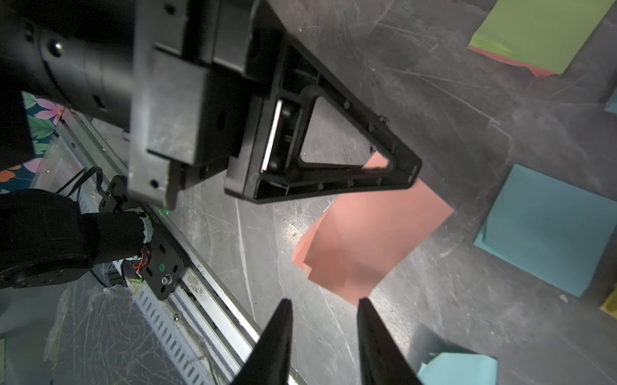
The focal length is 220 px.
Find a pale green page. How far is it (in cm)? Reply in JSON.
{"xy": [538, 32], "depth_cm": 18.3}
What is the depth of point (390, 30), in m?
0.232
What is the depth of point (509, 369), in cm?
18.6
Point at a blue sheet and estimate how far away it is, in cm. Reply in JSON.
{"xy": [547, 229], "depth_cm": 18.1}
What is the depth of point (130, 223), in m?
0.305
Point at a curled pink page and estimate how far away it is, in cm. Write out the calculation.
Position in the image: (371, 227)
Endpoints: (316, 283), (420, 180)
Size in pixels = √((420 − 316)² + (283 − 180)²) = 146 px
Physical size ≈ 7.9 cm
Distance from the camera = focal length × physical size / size in pixels = 220 × 7.9 / 146 = 11.9 cm
